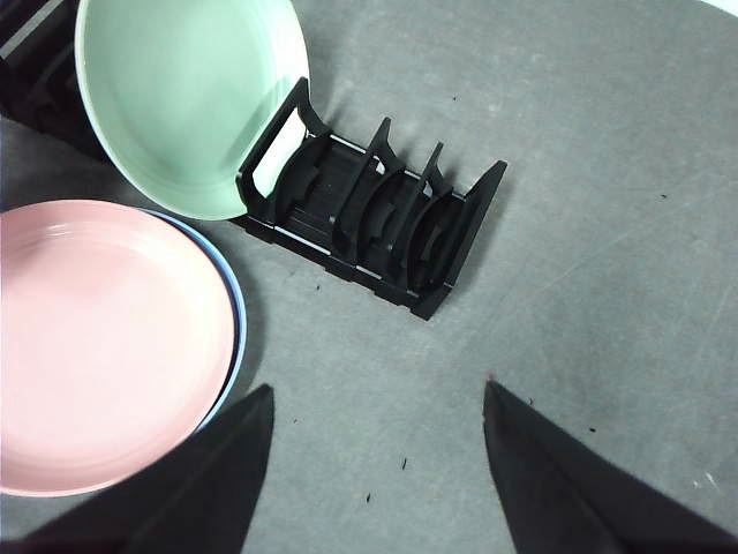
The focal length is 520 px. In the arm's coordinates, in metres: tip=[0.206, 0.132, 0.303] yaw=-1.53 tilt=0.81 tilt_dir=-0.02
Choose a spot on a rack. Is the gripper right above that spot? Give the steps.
Rack: pixel (369, 212)
Going straight down, the gripper lands at: (348, 478)
Error right in the image: about 0.009 m
Error up in the image: about 0.207 m
Image right, in the arm's axes = (cos(yaw), sin(yaw)) = (cos(-1.53), sin(-1.53)) = (0.041, -0.999)
Image up, in the arm's axes = (-sin(yaw), cos(yaw)) = (0.999, 0.041)
Move = error right * image right + error up * image up = 0.009 * (0.041, -0.999) + 0.207 * (0.999, 0.041) = (0.207, -0.001) m
New position = tip + move = (0.206, 0.132) + (0.207, -0.001) = (0.413, 0.131) m
Length of the move = sqrt(0.207^2 + (-0.001)^2) = 0.207 m
Lined up (within 0.02 m)? 0.207 >= 0.02, so no
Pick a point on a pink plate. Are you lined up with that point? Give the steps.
Pink plate: pixel (105, 339)
Going straight down, the gripper lands at: (348, 478)
Error right in the image: about -0.182 m
Error up in the image: about 0.092 m
Image right, in the arm's axes = (cos(yaw), sin(yaw)) = (cos(-1.53), sin(-1.53)) = (0.041, -0.999)
Image up, in the arm's axes = (-sin(yaw), cos(yaw)) = (0.999, 0.041)
Move = error right * image right + error up * image up = -0.182 * (0.041, -0.999) + 0.092 * (0.999, 0.041) = (0.084, 0.186) m
New position = tip + move = (0.206, 0.132) + (0.084, 0.186) = (0.290, 0.318) m
Length of the move = sqrt(0.084^2 + 0.186^2) = 0.204 m
Lined up (within 0.02 m)? 0.204 >= 0.02, so no
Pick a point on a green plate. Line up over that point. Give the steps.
Green plate: pixel (190, 97)
Going straight down, the gripper lands at: (348, 478)
Error right in the image: about -0.130 m
Error up in the image: about 0.258 m
Image right, in the arm's axes = (cos(yaw), sin(yaw)) = (cos(-1.53), sin(-1.53)) = (0.041, -0.999)
Image up, in the arm's axes = (-sin(yaw), cos(yaw)) = (0.999, 0.041)
Move = error right * image right + error up * image up = -0.130 * (0.041, -0.999) + 0.258 * (0.999, 0.041) = (0.252, 0.140) m
New position = tip + move = (0.206, 0.132) + (0.252, 0.140) = (0.458, 0.272) m
Length of the move = sqrt(0.252^2 + 0.140^2) = 0.288 m
Already lined up (within 0.02 m)? 0.288 >= 0.02, so no
